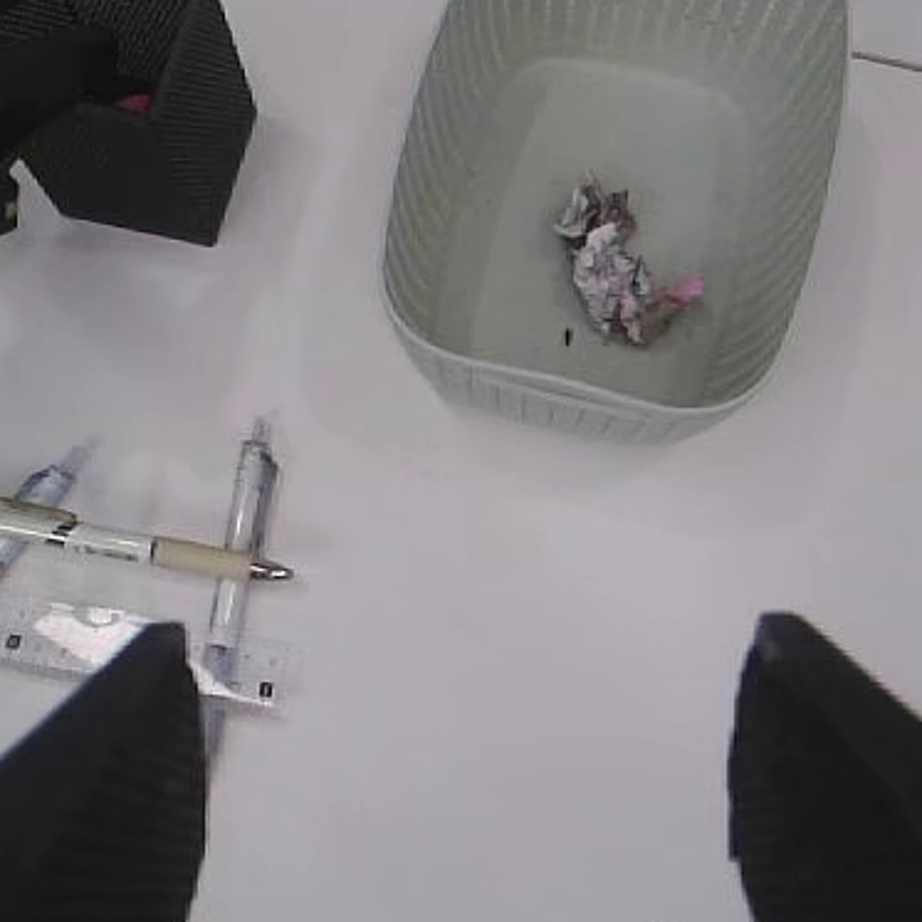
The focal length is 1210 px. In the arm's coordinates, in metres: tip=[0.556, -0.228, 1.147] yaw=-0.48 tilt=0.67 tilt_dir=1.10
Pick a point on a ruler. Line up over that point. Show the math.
Ruler: at (75, 638)
Going straight down, the gripper lands at: (452, 689)
Error right in the image ≈ -0.148 m
Error up in the image ≈ 0.022 m
Image right, in the arm's axes = (cos(yaw), sin(yaw)) = (cos(-0.48), sin(-0.48)) = (0.887, -0.462)
Image up, in the arm's axes = (-sin(yaw), cos(yaw)) = (0.462, 0.887)
Move = error right · image right + error up · image up = -0.148 · (0.887, -0.462) + 0.022 · (0.462, 0.887) = (-0.121, 0.088) m
New position = tip + move = (0.556, -0.228) + (-0.121, 0.088) = (0.435, -0.140) m
Length of the move = √((-0.121)² + 0.088²) = 0.150 m
Already lined up (within 0.02 m)? 0.150 ≥ 0.02, so no
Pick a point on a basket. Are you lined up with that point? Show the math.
Basket: at (421, 223)
Going straight down, the gripper lands at: (452, 689)
Error right in the image ≈ -0.011 m
Error up in the image ≈ 0.183 m
Image right, in the arm's axes = (cos(yaw), sin(yaw)) = (cos(-0.48), sin(-0.48)) = (0.887, -0.462)
Image up, in the arm's axes = (-sin(yaw), cos(yaw)) = (0.462, 0.887)
Move = error right · image right + error up · image up = -0.011 · (0.887, -0.462) + 0.183 · (0.462, 0.887) = (0.075, 0.167) m
New position = tip + move = (0.556, -0.228) + (0.075, 0.167) = (0.631, -0.061) m
Length of the move = √(0.075² + 0.167²) = 0.183 m
Lined up (within 0.02 m)? 0.183 ≥ 0.02, so no
